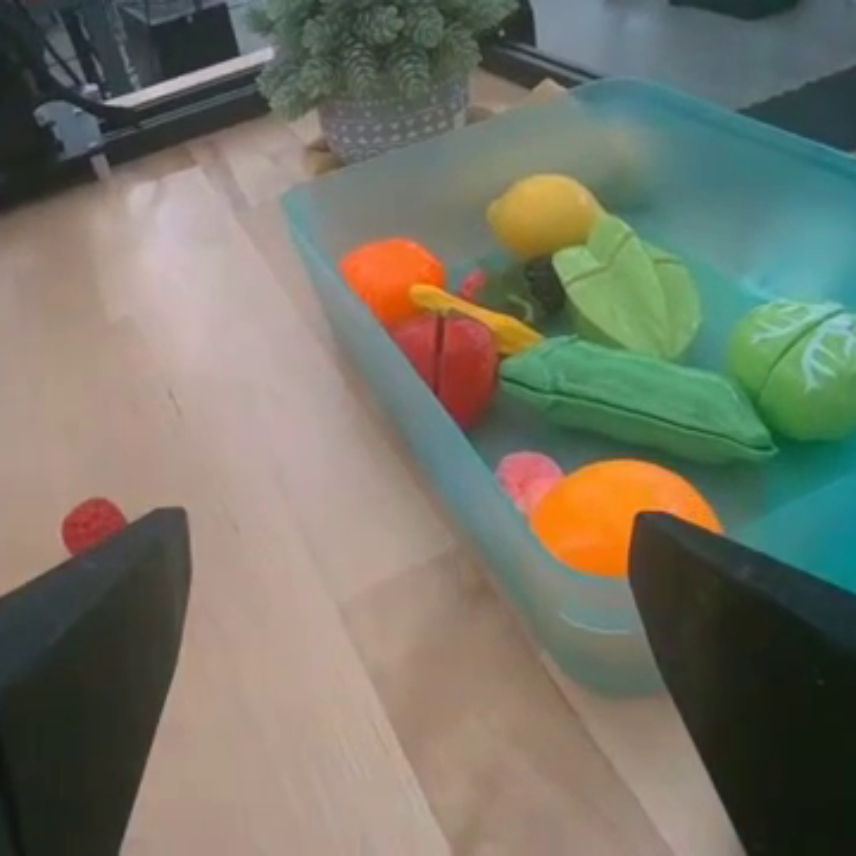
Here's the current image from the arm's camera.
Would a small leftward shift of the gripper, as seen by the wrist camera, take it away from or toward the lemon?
Away from.
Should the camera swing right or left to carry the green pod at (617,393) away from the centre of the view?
Left.
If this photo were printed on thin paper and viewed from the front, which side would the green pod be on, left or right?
Right.
